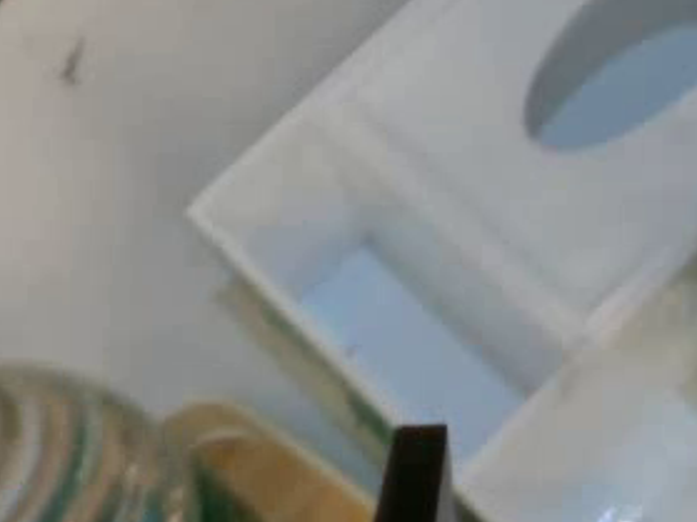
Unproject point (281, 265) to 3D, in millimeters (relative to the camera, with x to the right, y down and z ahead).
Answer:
(-19, 1, 435)

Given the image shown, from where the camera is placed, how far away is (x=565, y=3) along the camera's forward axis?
39.6 cm

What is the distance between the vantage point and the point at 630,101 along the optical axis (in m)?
0.440

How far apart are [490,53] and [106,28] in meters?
0.187

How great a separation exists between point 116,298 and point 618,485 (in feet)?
0.562

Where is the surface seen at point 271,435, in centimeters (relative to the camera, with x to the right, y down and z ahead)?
(-2.2, 5.0, 44.2)

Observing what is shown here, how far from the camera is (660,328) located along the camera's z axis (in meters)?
0.374

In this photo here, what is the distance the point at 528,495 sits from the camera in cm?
39.1

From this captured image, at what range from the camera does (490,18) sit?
399 mm

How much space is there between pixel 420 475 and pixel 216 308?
318 mm

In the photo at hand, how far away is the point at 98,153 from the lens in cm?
51.3

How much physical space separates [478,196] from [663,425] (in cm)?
9.4

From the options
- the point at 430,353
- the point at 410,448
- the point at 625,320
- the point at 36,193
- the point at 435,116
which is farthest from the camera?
the point at 36,193

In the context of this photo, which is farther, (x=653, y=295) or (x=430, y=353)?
(x=430, y=353)

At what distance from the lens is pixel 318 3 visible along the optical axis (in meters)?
0.514

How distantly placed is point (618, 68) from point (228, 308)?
5.57 inches

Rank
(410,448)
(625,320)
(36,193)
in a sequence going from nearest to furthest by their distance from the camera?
(410,448)
(625,320)
(36,193)

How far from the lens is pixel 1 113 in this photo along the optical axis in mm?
530

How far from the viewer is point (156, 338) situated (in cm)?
47.8

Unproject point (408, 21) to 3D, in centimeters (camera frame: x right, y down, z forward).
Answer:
(1.6, -6.5, 40.4)

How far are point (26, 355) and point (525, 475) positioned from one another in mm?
186

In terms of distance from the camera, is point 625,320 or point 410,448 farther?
point 625,320

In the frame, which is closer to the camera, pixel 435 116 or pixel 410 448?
pixel 410 448
